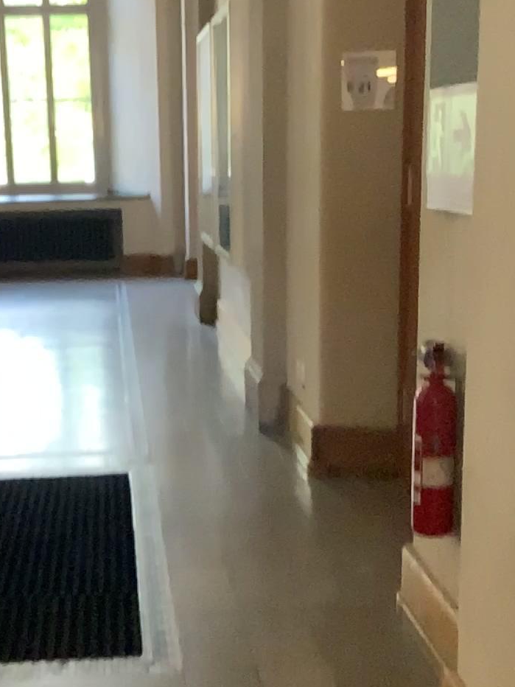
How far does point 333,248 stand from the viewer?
16.1ft

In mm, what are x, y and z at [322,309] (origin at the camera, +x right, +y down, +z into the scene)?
(263, -135, 4897)

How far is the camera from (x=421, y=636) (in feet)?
10.9

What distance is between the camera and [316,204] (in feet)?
15.9

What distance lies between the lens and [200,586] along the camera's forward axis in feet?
12.2

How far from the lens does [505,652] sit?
241cm

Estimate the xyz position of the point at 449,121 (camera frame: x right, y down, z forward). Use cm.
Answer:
(48, -55, 304)

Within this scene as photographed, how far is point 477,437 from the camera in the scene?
8.79 feet

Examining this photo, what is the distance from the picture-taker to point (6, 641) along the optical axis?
10.9 ft

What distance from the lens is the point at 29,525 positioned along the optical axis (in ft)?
14.1

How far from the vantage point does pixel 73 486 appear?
4719 millimetres
